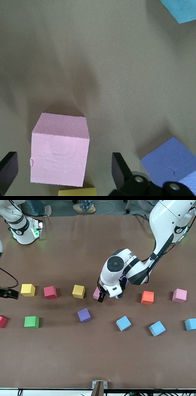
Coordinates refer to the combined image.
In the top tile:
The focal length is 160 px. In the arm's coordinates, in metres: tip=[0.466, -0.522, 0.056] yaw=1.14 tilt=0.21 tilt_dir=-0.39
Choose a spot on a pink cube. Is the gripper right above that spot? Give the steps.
Pink cube: at (60, 151)
Going straight down, the gripper lands at: (64, 160)
Gap right in the image ≈ -0.004 m
Gap up in the image ≈ 0.011 m
Image right, in the arm's axes = (cos(yaw), sin(yaw)) = (cos(1.14), sin(1.14)) = (0.418, 0.909)
Image up, in the arm's axes = (-sin(yaw), cos(yaw)) = (-0.909, 0.418)
Move = gap right · image right + gap up · image up = -0.004 · (0.418, 0.909) + 0.011 · (-0.909, 0.418) = (-0.012, 0.001) m
Goal = tip + move = (0.466, -0.522) + (-0.012, 0.001) = (0.454, -0.521) m
Length of the move = √((-0.012)² + 0.001²) = 0.012 m
Lined up (within 0.02 m)? 0.012 < 0.02, so yes
